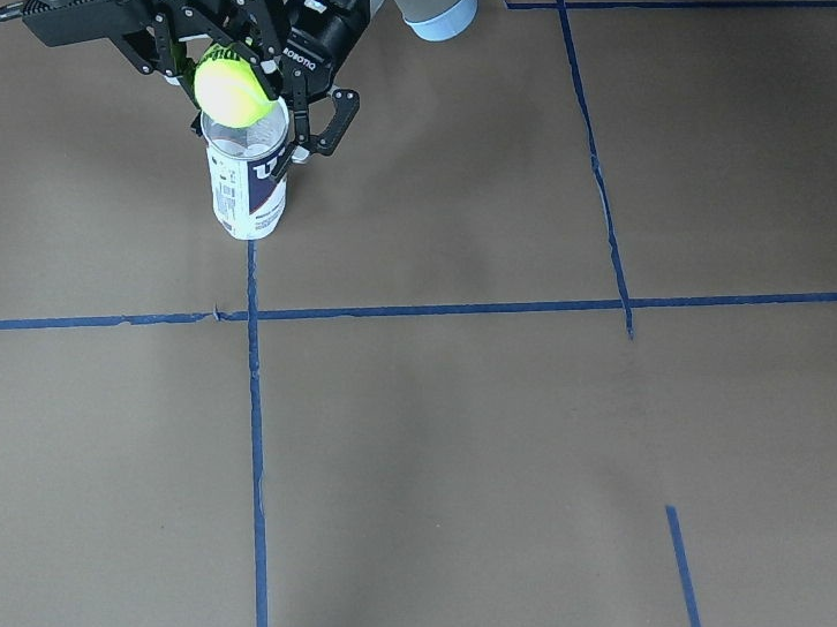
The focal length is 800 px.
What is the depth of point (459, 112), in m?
0.954
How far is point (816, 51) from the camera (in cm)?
101.5
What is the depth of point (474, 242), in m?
0.882
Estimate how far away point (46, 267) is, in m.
0.844
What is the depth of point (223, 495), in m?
0.761
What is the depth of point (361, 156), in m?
0.921
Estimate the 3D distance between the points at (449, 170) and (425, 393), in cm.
26.1
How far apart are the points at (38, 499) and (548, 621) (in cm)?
48.6
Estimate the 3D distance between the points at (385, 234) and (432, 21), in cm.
23.3
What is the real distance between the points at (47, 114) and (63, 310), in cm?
24.1
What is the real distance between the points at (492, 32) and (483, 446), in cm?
50.9
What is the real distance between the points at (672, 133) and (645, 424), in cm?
36.0
